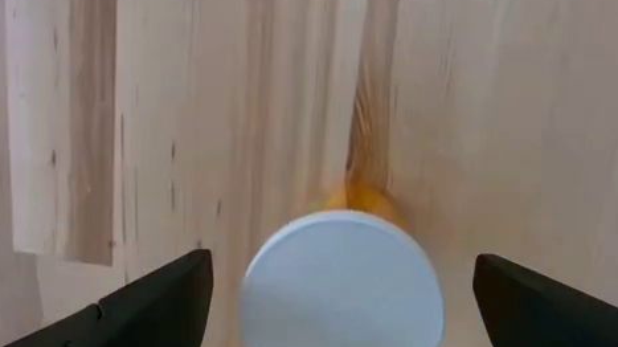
Operator: How much distance separates the camera from the white cap at [340, 306]?
1: 5.8cm 2: 9.1cm
Robot: 2
Operator: In this photo, does pixel [576, 282] lie less than 30cm from the point the shot was taken from?
1: Yes 2: No
Robot: 1
Operator: What distance is pixel [228, 318] from the camera at?
1: 30.5cm 2: 55.6cm 3: 101.2cm 4: 16.8cm
Robot: 4
Operator: depth check: pixel [571, 44] vs pixel [1, 213], which is farther
1: pixel [1, 213] 2: pixel [571, 44]
Robot: 1
Operator: What is the true 3D distance from pixel [571, 44] to the white cap at [340, 306]?
1: 11.6cm 2: 7.5cm
Robot: 1
Operator: Determine the distance from pixel [1, 213] to pixel [228, 318].
1: 3.0cm 2: 5.6cm 3: 10.2cm 4: 1.6cm
Robot: 3
Operator: Could you estimate how far pixel [286, 134] is from the camera?
1: 7.3cm 2: 15.5cm
Robot: 2
